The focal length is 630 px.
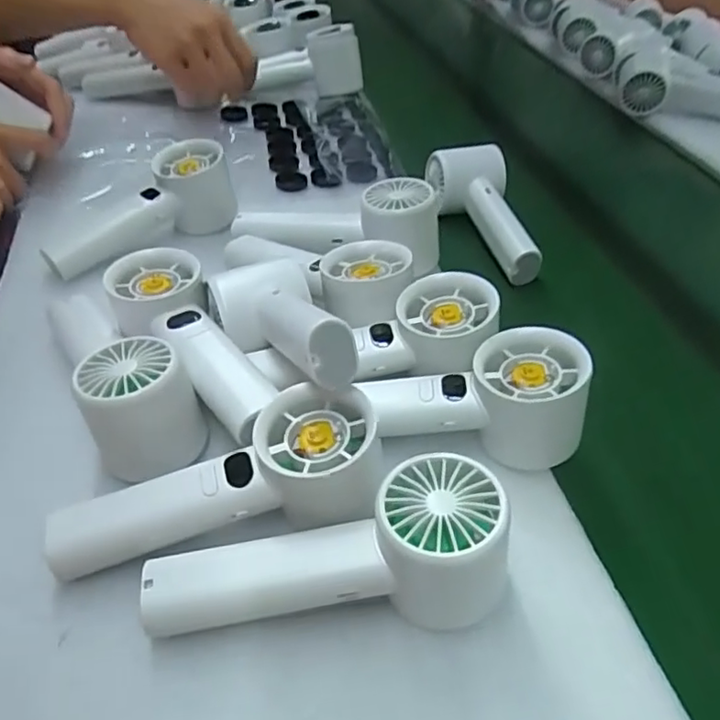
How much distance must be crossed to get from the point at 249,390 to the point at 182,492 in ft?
0.23

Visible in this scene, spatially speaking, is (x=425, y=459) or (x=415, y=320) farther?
(x=415, y=320)

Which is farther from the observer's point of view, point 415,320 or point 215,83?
point 215,83

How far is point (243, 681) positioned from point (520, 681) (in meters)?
0.11

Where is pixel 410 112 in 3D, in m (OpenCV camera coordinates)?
(0.080, -0.406, 1.066)

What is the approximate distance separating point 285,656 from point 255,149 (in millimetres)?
549

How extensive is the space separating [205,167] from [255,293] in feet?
0.59

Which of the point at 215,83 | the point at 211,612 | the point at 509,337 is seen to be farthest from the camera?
the point at 215,83

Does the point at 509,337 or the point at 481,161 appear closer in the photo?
the point at 509,337

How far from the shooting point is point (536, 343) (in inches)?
13.52

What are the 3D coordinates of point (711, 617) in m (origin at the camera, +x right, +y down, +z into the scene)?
(0.168, 0.124, 0.303)

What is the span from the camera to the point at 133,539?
284 mm

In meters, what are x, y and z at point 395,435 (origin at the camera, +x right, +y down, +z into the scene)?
(0.019, 0.041, 0.343)

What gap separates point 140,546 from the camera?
0.28 m

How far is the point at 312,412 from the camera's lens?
0.30m

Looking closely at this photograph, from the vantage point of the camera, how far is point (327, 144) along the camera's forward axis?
2.160 feet

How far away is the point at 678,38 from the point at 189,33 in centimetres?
70.4

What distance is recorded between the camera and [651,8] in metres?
0.98

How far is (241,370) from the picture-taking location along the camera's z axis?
345mm

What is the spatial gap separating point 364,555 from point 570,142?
2.453ft

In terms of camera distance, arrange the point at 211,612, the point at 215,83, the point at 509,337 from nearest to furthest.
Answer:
the point at 211,612, the point at 509,337, the point at 215,83

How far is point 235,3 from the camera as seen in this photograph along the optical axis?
87.0cm

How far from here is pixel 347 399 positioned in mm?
303
